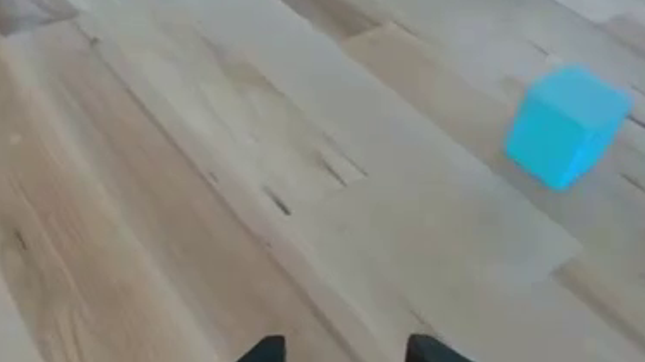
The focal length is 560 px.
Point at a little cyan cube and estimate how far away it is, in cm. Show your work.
Pixel: (571, 116)
Edge pixels: (533, 174), (594, 76)
Span in pixels = sqrt((594 - 533)^2 + (174 - 76)^2) = 115 px
True span: about 4.1 cm
Distance = focal length * true span / span in pixels = 560 * 4.1 / 115 = 20.0 cm
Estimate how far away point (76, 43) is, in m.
0.257
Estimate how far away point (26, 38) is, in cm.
25.8
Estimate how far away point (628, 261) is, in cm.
19.7
